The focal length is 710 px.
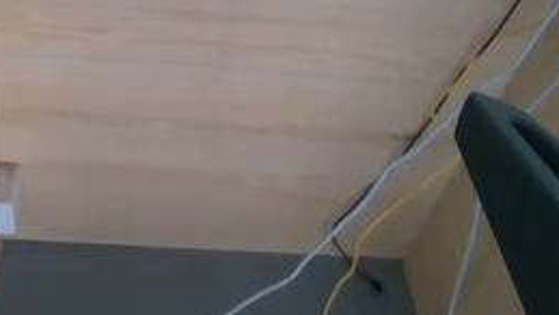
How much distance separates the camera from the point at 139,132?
3.684 feet

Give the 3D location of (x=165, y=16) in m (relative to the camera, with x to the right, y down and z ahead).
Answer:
(-0.154, -0.190, 0.975)

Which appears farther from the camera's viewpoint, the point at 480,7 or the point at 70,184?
the point at 70,184

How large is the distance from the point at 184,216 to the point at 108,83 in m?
0.34

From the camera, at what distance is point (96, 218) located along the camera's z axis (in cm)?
126.1

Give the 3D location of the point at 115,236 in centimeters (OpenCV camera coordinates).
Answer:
(-29.6, 14.3, 130.5)

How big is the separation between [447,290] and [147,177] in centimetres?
53.0

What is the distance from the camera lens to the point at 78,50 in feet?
3.26

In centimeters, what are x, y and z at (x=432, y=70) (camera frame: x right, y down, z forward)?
(21.3, -12.6, 111.2)

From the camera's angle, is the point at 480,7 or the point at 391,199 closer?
the point at 480,7

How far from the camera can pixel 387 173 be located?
4.133ft

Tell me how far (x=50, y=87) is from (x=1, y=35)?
0.11m

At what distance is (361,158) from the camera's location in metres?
1.23

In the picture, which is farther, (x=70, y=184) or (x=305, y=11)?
(x=70, y=184)

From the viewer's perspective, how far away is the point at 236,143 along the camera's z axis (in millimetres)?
1169

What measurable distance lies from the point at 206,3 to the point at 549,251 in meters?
0.89

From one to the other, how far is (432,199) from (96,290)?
0.60 meters

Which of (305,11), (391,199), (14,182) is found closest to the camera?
(305,11)

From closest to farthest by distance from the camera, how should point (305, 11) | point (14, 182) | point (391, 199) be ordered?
point (305, 11) → point (14, 182) → point (391, 199)

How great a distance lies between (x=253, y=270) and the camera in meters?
1.35

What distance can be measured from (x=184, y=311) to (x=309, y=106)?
42.3 cm

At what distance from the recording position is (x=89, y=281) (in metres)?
1.26

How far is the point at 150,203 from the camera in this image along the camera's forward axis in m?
1.25
